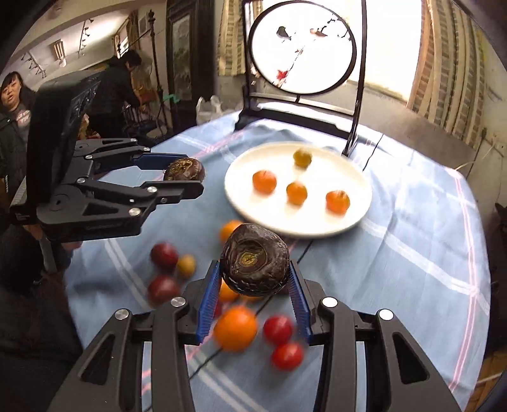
**Kindly provide the distance between the dark fruit at (254,260) and the smooth orange fruit at (234,331).
[A] 7.8 inches
[B] 3.5 inches
[C] 5.2 inches
[D] 11.7 inches**
[B] 3.5 inches

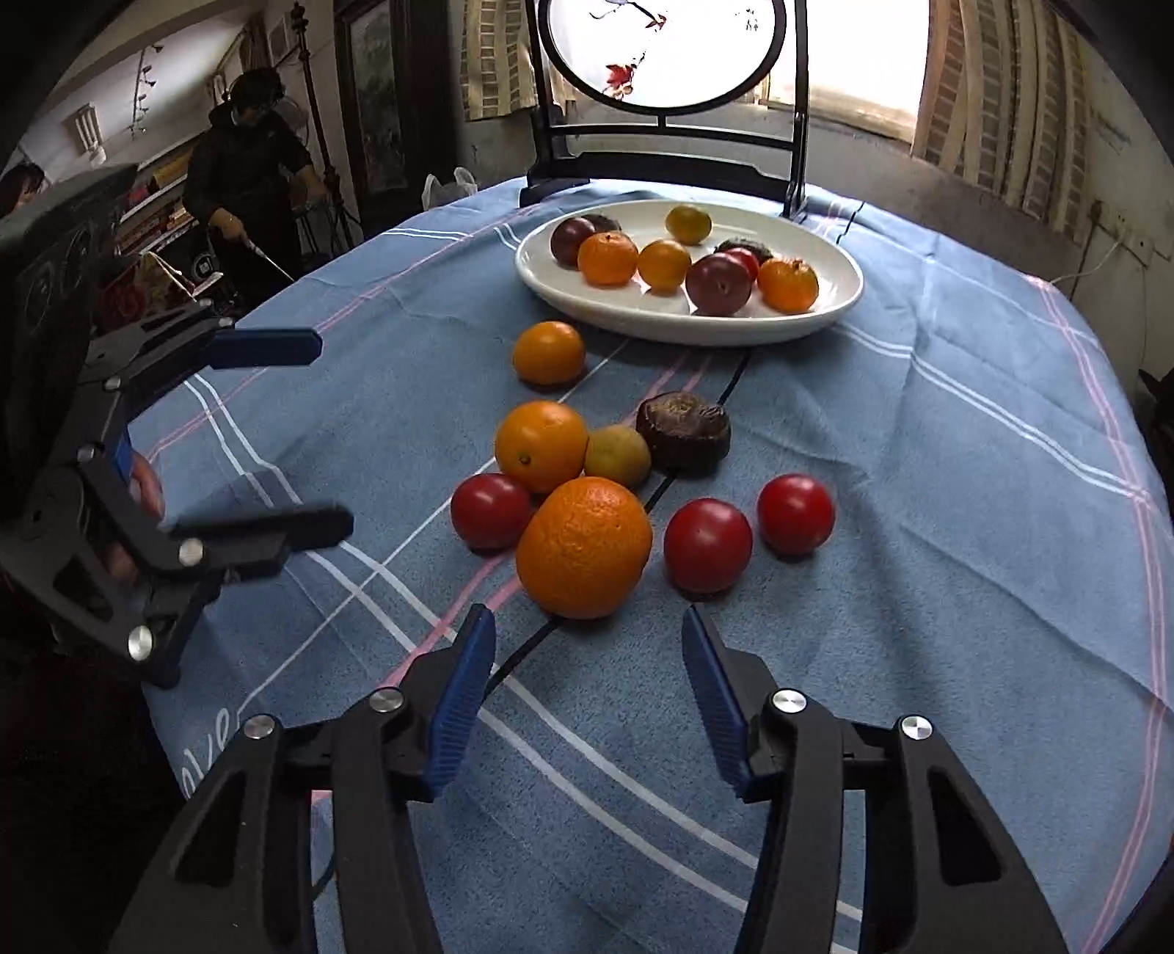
**Kindly provide the distance between the dark brown fruit at (682,428) and the mandarin at (585,548).
[A] 1.6 inches
[B] 3.0 inches
[C] 11.3 inches
[D] 5.9 inches**
[B] 3.0 inches

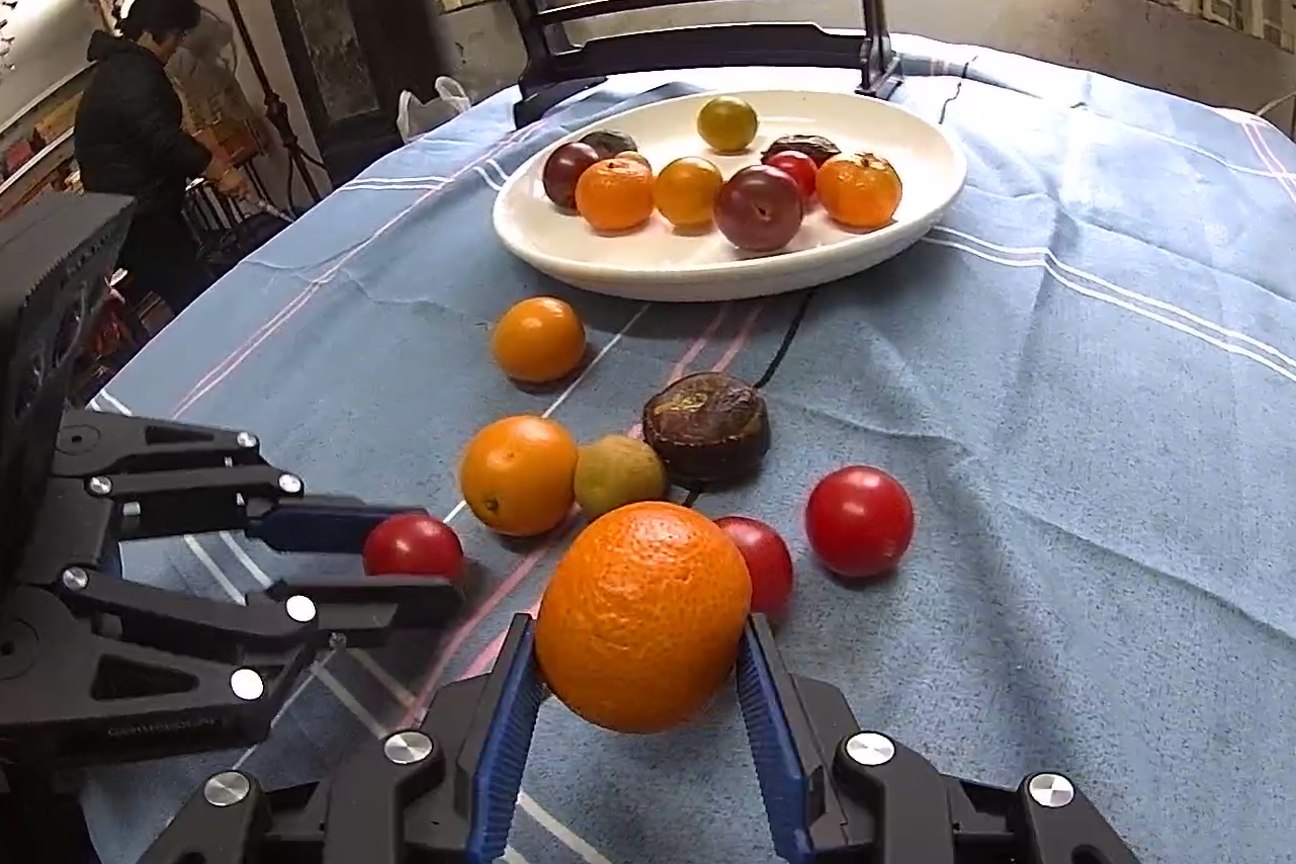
**Kindly provide the distance between the red tomato at (859,512) and the dark brown fruit at (707,426).
[A] 1.3 inches
[B] 2.2 inches
[C] 0.8 inches**
[B] 2.2 inches

